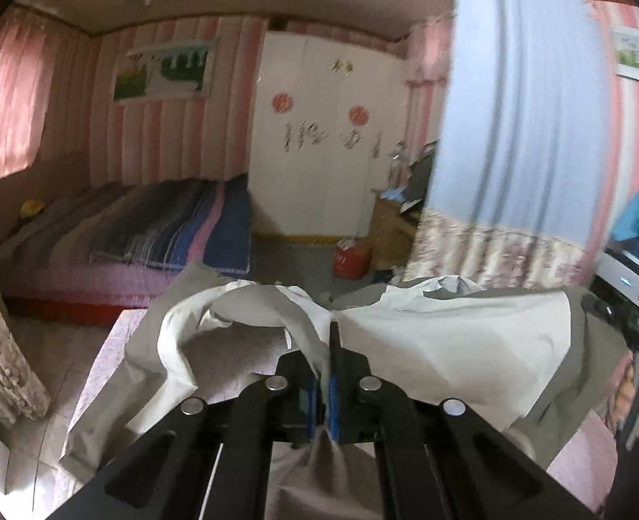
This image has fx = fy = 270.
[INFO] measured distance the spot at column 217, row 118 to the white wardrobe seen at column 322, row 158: 1.34 metres
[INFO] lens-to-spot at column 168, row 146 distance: 2.62 metres
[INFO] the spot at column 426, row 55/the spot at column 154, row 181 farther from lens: the spot at column 154, row 181
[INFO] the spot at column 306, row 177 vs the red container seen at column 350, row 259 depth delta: 0.35 metres
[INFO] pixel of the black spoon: not in frame
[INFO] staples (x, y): not found
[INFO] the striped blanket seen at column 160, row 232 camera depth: 1.38 metres
